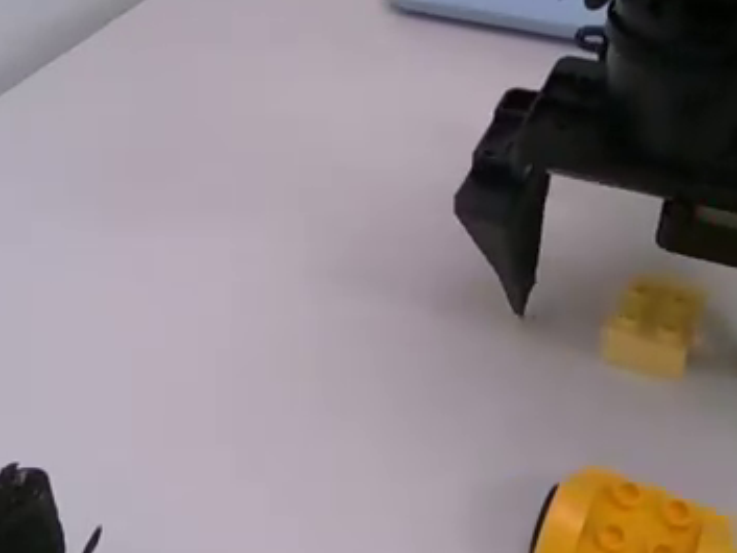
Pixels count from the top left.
In three-dimensional space, how far apart are the point at (683, 320) and the point at (145, 445) (mm)? A rough figure will do.
approximately 210 mm
In three-dimensional space, how far apart are the point at (17, 516) and the point at (330, 305) (mm)? A rough figure will do.
approximately 268 mm
In three-dimensional space, how far apart are the point at (170, 182) and the point at (385, 34) (mm)? A rough figure will do.
approximately 187 mm
How far is the point at (385, 34) from where the picture was taken (mm)? A rough figure will do.
approximately 534 mm
Camera-to-point at (330, 305) range (mm)? A rough figure will do.
approximately 359 mm
the depth at the point at (17, 516) (mm)? A rough figure will do.
approximately 92 mm
Tell me whether the point at (147, 155) is closer to the camera than the point at (683, 320).
no
